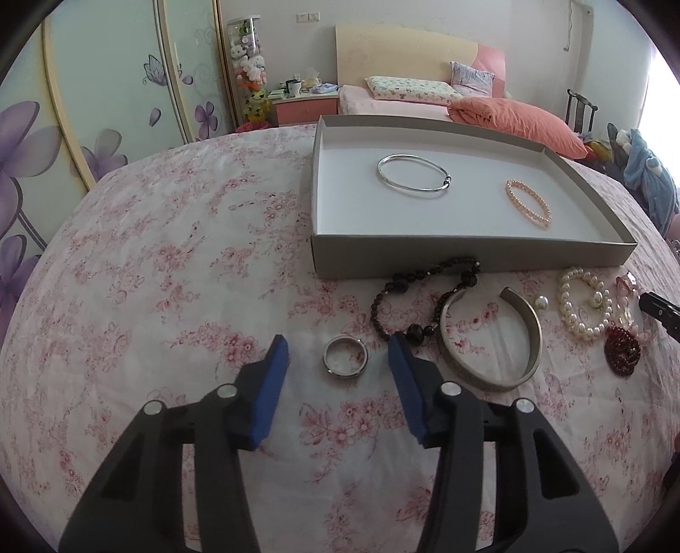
<question>depth check: pixel <180, 384> vs pixel <293, 199>, which is farther
Answer in JSON.</question>
<answer>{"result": "pixel <293, 199>"}</answer>
<question>How far is pixel <365, 408> from me, looking through this camera? (in mm) A rough figure will do. Answer in JSON.</question>
<answer>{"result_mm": 107}</answer>
<question>how far between pixel <393, 494> and pixel <351, 160>
(in mm) A rough figure will do. Answer in JSON.</question>
<answer>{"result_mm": 263}</answer>
<question>distance pixel <364, 116> and pixel <293, 199>
(in mm) A rough figure will do. Answer in JSON.</question>
<answer>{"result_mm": 144}</answer>
